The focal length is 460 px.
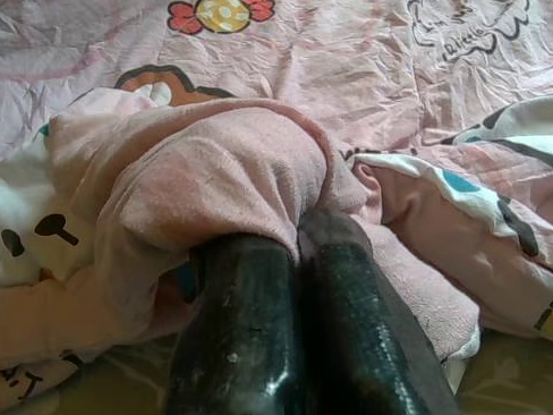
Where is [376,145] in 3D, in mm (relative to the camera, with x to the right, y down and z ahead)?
(84, -53, 383)

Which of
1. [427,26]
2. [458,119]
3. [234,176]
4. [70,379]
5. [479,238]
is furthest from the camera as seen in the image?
[427,26]

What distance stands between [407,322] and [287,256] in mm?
19

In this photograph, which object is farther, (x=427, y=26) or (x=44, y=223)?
(x=427, y=26)

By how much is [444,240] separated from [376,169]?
0.06m

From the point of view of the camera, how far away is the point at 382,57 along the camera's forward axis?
1.492 ft

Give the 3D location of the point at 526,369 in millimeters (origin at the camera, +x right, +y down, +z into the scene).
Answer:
(167, 108, 302)

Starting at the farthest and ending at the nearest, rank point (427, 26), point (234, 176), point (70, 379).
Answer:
point (427, 26), point (70, 379), point (234, 176)

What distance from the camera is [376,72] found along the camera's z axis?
44.4 cm

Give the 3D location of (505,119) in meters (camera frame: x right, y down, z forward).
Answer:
(0.198, -0.076, 0.389)

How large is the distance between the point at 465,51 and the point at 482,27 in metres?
0.05

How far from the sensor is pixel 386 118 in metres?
0.41

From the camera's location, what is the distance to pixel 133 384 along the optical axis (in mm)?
301

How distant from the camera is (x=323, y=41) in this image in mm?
467

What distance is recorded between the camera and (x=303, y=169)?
88mm

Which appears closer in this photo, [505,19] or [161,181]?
[161,181]

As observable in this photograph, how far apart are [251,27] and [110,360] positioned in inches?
13.97

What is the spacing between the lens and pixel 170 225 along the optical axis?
72 millimetres

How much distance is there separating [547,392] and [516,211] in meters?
0.13

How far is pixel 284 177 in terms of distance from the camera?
79 millimetres

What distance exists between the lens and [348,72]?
443 mm

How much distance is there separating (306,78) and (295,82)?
0.49 inches
